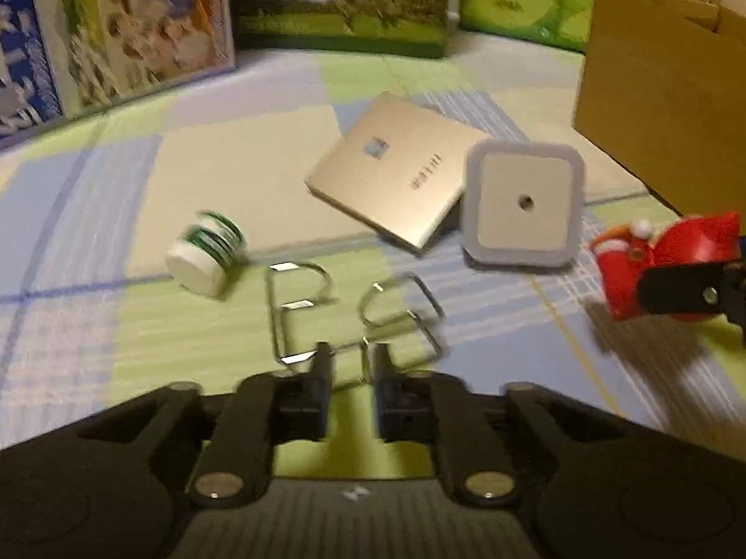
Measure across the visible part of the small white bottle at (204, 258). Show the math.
True size ≈ 4.2 cm
Endpoints: (185, 288), (230, 220)
Size in pixels = √((230 - 185)² + (288 - 220)²) = 82 px
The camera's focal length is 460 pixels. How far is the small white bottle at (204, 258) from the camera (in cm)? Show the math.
Distance from the camera = focal length × true size / size in pixels = 460 × 4.2 / 82 = 23.6 cm
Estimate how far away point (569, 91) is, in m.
0.413
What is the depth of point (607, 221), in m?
0.266
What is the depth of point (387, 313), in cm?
21.7
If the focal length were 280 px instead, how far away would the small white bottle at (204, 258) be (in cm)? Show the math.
Distance from the camera = focal length × true size / size in pixels = 280 × 4.2 / 82 = 14.3 cm
